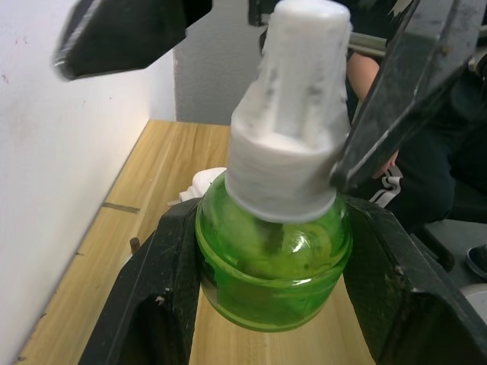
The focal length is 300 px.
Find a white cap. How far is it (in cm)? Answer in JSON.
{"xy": [290, 119], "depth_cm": 5.5}
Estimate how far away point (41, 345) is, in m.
0.23
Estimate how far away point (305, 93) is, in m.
0.05
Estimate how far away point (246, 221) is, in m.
0.07
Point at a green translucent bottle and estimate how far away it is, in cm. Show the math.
Position in the image: (269, 274)
Endpoints: (199, 243), (340, 272)
Span in pixels = √((340 - 199)² + (272 - 243)²) = 144 px
Physical span ≈ 3.4 cm
Distance = focal length · physical span / span in pixels = 300 · 3.4 / 144 = 7.1 cm
